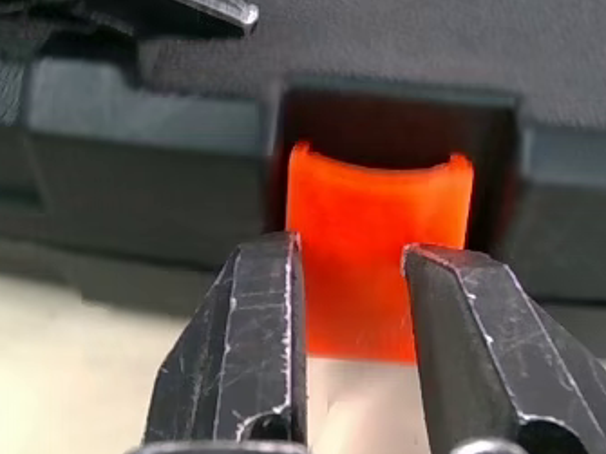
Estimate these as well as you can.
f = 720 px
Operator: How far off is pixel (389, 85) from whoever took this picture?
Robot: Approximately 10.7 cm
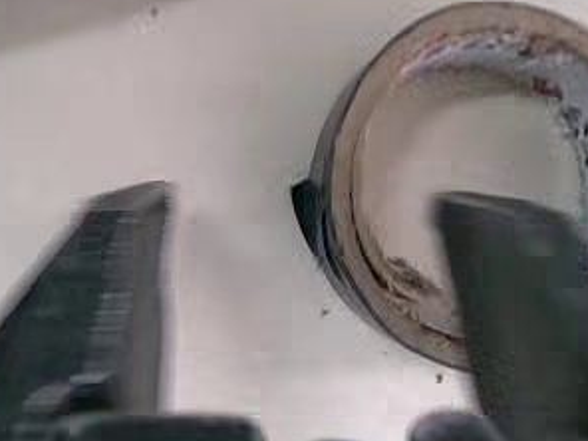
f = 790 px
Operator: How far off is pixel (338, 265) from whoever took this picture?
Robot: Approximately 11.7 cm
